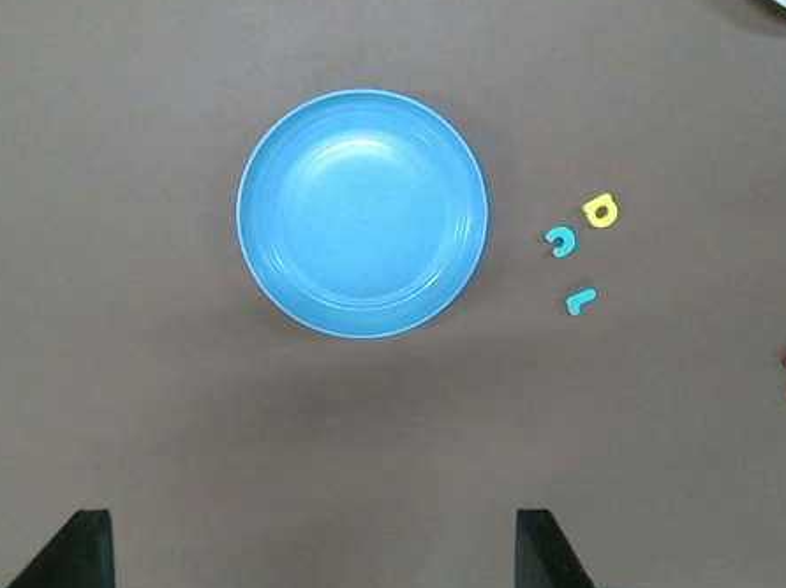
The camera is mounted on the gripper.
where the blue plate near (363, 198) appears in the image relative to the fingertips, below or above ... Above.
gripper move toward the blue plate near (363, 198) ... Right 1.3 cm; up 8.3 cm; forward 40.1 cm.
